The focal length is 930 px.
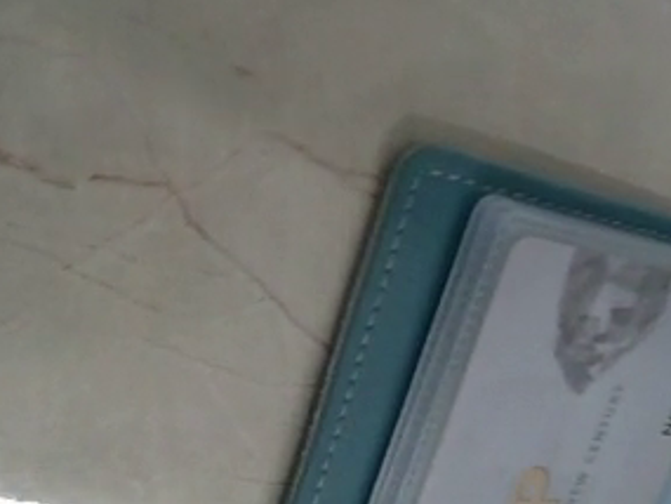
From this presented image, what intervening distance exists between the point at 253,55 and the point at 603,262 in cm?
6.2

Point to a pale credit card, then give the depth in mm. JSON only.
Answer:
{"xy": [528, 488], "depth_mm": 151}

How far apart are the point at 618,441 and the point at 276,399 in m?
0.06

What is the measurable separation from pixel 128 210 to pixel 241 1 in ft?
0.10

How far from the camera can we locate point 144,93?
0.12 metres

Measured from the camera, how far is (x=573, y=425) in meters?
0.15

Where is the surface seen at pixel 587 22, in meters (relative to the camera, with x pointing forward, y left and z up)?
(0.144, -0.037, 0.034)

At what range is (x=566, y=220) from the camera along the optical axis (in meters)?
0.14

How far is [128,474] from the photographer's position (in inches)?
5.10

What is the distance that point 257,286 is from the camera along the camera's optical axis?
0.13 metres

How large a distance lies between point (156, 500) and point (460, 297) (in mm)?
53

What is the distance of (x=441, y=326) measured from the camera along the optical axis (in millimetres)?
135

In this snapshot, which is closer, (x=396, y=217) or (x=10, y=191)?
(x=10, y=191)

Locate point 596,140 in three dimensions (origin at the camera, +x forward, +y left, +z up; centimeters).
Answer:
(15.2, -4.1, 1.7)

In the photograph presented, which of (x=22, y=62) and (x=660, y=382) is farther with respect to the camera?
(x=660, y=382)

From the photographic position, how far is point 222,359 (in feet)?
0.43

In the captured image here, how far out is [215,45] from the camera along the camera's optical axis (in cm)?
11.8

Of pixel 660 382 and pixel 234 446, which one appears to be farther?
pixel 660 382
